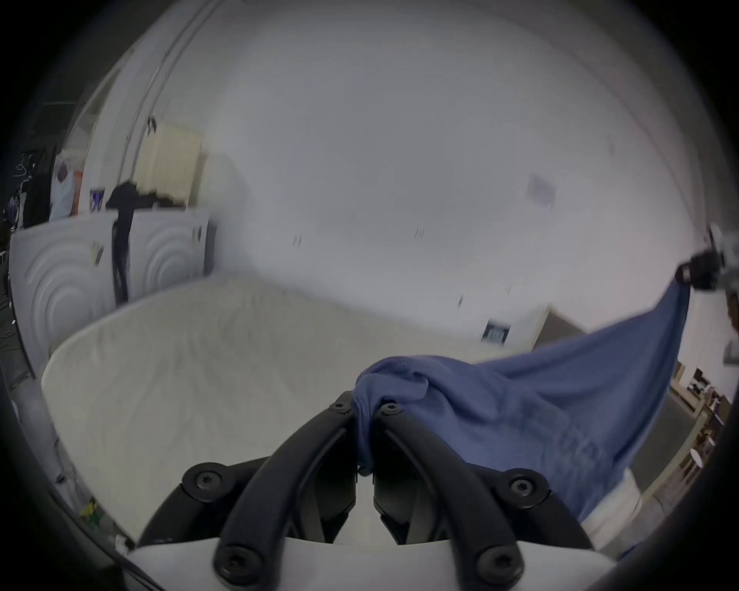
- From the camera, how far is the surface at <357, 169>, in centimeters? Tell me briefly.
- 103.6 centimeters, roughly.
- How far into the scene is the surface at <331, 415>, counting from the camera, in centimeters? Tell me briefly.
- It's about 8.4 centimeters away.
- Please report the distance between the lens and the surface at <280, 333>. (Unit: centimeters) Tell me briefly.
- Looks like 71.3 centimeters.
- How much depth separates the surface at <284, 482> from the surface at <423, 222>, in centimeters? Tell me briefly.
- The surface at <423, 222> is 104.2 centimeters farther back.
